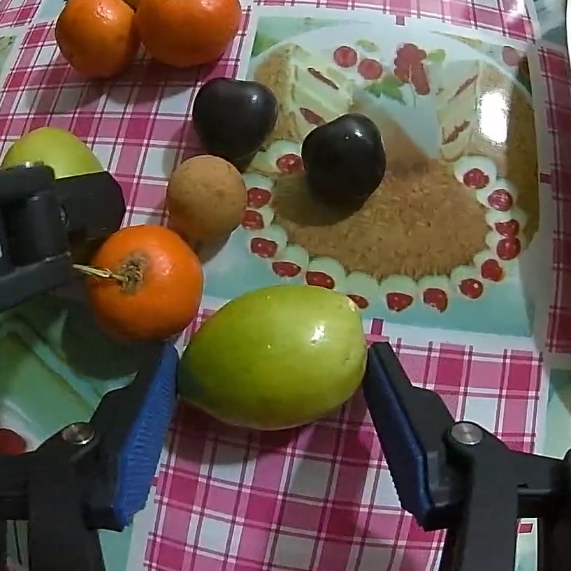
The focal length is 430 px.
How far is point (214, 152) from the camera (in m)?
0.137
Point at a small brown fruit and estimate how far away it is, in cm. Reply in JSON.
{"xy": [205, 186], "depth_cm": 12.4}
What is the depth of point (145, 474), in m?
0.076
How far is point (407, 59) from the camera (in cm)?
14.8
